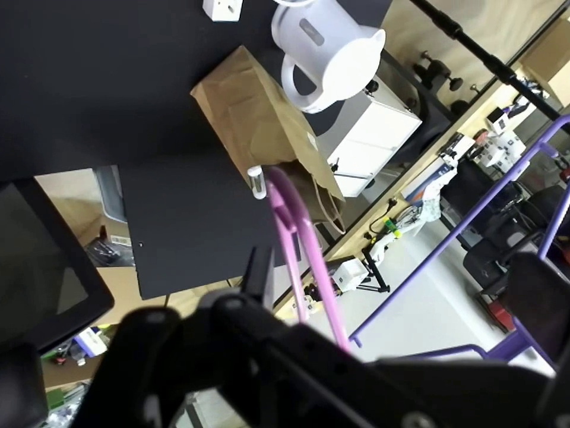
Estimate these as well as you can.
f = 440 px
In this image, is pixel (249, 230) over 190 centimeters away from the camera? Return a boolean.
false
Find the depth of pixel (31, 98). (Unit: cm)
Around 70.6 centimeters.
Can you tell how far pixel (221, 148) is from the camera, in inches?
40.3 inches or so.
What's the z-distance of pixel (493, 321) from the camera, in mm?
The camera is 2333 millimeters from pixel (493, 321).
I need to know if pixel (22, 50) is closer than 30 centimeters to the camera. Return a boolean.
false
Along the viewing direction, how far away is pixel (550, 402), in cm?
I'd estimate 7.1 centimeters.
